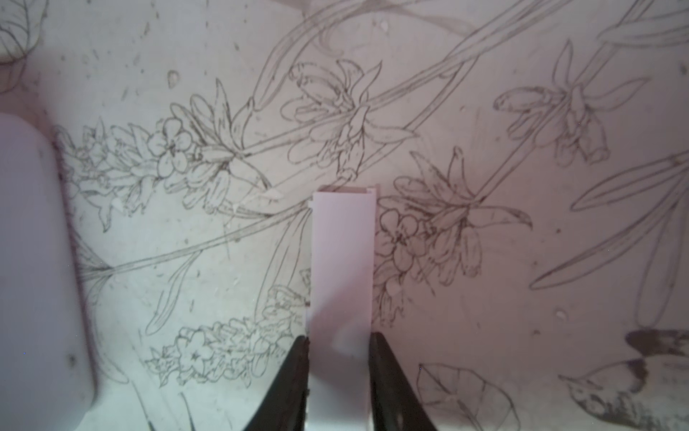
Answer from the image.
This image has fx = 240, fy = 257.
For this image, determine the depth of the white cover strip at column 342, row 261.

I'd estimate 9.4 cm.

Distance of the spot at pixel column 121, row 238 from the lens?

The spot at pixel column 121, row 238 sits about 11.0 cm away.

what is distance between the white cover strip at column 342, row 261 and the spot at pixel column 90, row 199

About 11.9 cm, straight-line.

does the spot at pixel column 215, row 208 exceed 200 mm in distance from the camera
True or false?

False.

